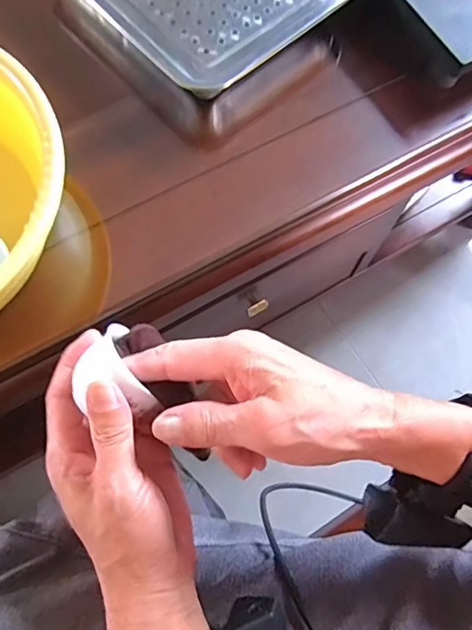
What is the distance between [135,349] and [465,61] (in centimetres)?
41.6

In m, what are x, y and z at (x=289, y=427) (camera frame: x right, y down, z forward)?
(0.027, 0.057, 0.254)

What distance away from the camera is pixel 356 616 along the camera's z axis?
1.071 feet

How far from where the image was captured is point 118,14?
49.5 cm

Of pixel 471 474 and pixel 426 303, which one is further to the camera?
pixel 426 303

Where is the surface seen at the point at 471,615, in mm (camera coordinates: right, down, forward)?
(155, 198, 329)

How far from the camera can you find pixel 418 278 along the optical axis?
3.422 ft

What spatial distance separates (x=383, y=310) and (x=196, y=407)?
810 mm

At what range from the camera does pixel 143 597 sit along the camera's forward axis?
271mm

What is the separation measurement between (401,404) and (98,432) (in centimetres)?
16.8

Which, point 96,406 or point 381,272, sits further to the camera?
point 381,272

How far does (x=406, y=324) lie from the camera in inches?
39.42

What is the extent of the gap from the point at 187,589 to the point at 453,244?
94.0 centimetres

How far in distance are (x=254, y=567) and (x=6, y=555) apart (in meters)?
0.164

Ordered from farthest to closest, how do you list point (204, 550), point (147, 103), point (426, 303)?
point (426, 303) → point (147, 103) → point (204, 550)

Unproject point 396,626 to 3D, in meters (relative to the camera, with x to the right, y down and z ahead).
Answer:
(0.101, 0.197, 0.316)

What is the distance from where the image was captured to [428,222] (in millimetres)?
900

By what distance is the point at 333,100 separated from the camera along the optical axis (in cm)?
56.1

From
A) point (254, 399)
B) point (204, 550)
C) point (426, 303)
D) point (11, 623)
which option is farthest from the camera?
point (426, 303)

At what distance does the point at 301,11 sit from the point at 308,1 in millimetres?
18

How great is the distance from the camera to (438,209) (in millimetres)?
908

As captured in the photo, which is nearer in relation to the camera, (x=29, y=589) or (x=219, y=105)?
(x=29, y=589)

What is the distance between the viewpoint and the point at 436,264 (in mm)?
1051
